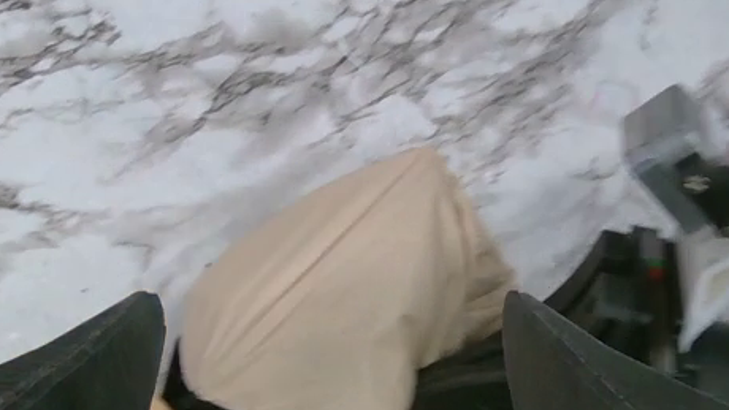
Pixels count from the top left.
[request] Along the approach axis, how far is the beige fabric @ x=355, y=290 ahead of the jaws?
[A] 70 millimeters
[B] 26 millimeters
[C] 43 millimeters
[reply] A
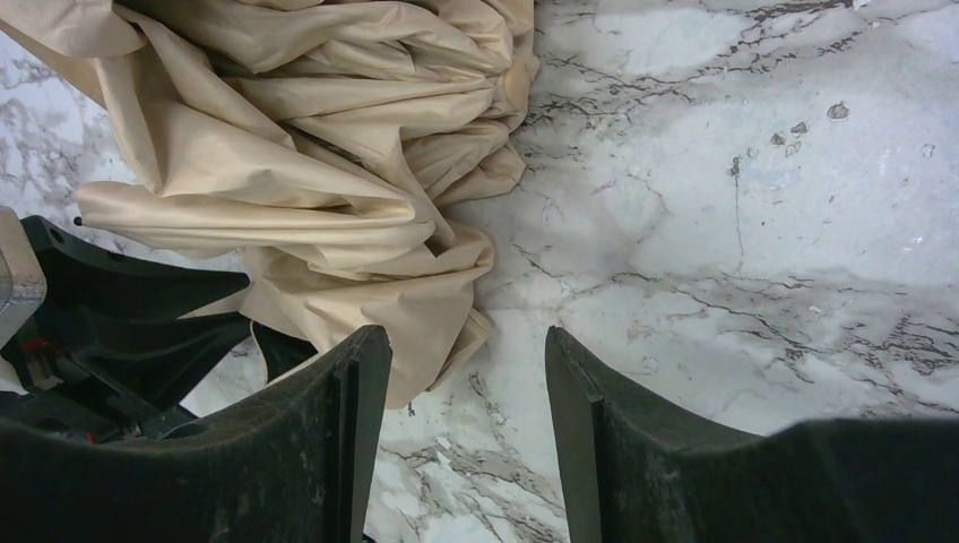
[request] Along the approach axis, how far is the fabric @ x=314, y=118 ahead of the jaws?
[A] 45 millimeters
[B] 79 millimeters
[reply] B
